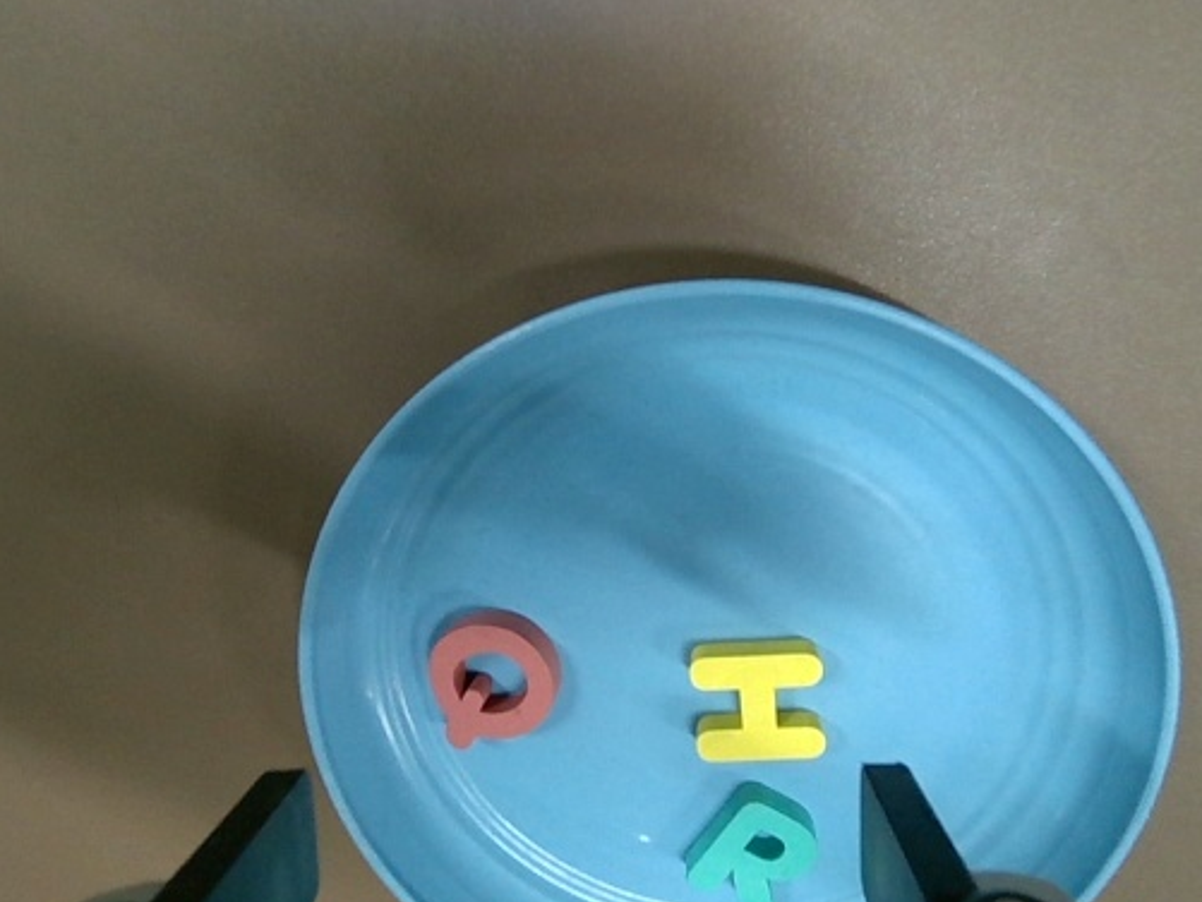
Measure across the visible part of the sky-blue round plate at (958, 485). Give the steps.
Actual size: about 19.2 cm
Edges: (301, 646), (1179, 646)
Apparent size = 1179 - 301 = 878 px
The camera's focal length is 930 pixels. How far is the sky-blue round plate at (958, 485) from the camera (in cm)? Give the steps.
Depth = focal length * actual size / apparent size = 930 * 19.2 / 878 = 20.3 cm
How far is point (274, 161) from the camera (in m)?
0.20
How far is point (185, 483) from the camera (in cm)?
23.0
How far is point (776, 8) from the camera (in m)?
0.19
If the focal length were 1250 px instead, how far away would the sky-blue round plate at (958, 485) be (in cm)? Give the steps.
Depth = focal length * actual size / apparent size = 1250 * 19.2 / 878 = 27.3 cm
